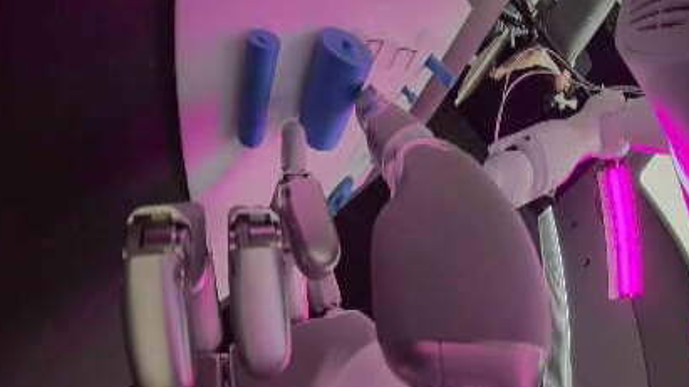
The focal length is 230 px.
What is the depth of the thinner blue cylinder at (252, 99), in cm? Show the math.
Physical size ~ 5.0 cm
Opposite edges: (245, 146), (264, 30)
Size in the image = sqrt((264 - 245)**2 + (146 - 30)**2) = 118 px
Distance = focal length * physical size / size in the image = 230 * 5.0 / 118 = 9.7 cm
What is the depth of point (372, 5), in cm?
13.4
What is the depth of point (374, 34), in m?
0.157
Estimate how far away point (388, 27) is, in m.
0.163
